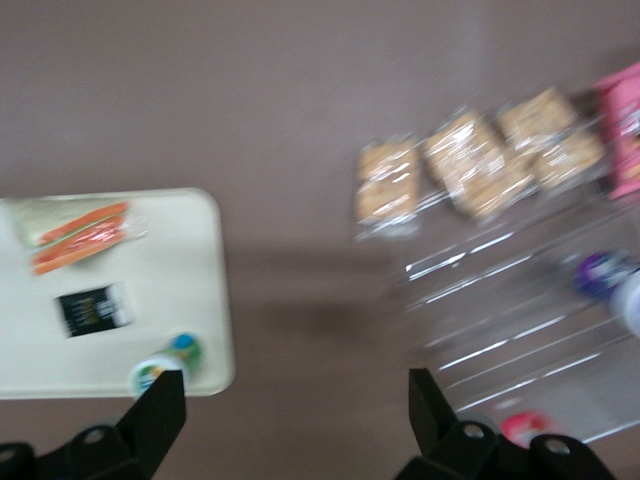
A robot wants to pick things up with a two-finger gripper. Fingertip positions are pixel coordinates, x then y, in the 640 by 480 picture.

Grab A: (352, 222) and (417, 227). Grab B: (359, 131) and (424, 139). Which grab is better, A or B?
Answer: A

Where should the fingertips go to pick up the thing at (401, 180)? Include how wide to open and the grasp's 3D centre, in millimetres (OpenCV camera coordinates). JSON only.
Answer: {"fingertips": [[349, 185], [421, 185]], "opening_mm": 81, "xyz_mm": [68, -63, 437]}

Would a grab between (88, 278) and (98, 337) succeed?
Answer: Yes

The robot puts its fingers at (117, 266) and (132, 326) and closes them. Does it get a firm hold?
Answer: No

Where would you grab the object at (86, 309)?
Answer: [[69, 285], [122, 331]]

